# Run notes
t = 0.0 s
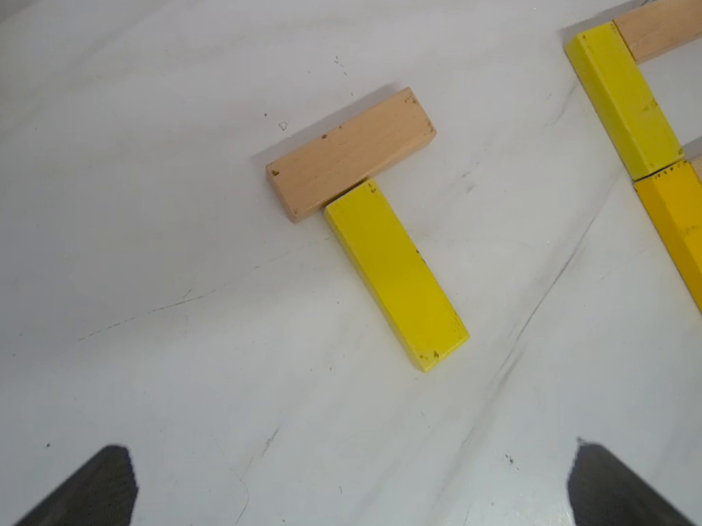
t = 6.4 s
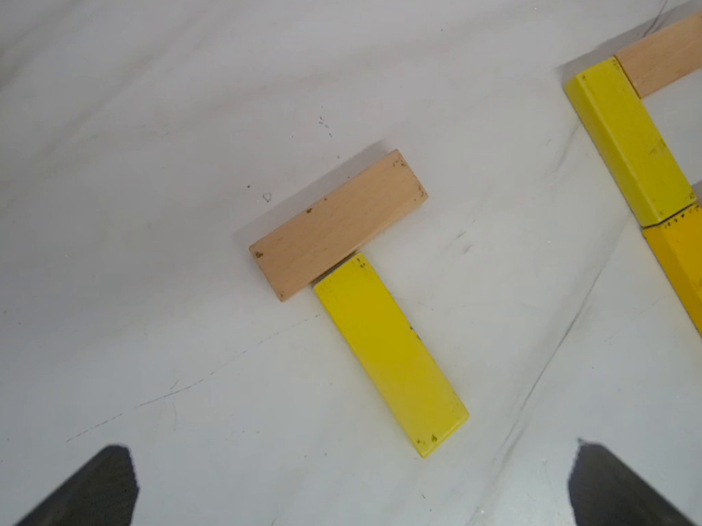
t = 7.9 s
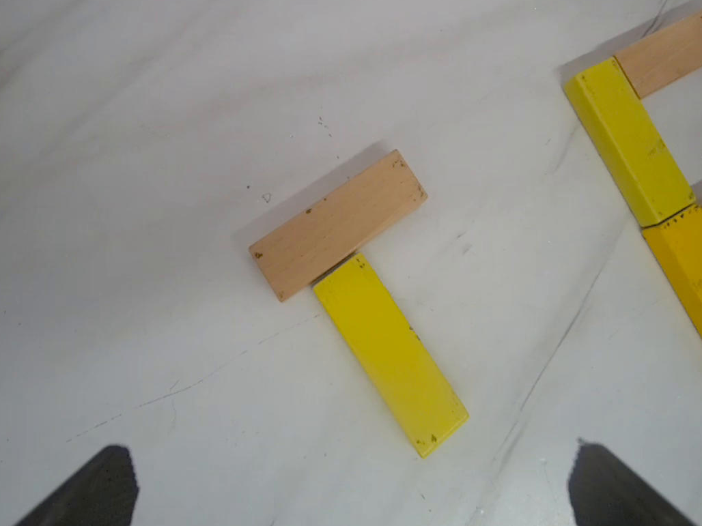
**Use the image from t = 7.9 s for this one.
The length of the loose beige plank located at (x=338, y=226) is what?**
close to 8.8 cm

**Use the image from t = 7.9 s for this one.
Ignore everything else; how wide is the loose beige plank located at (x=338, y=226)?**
It's about 2.9 cm across.

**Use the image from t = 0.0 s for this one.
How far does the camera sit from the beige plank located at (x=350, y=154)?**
Approximately 23.6 cm.

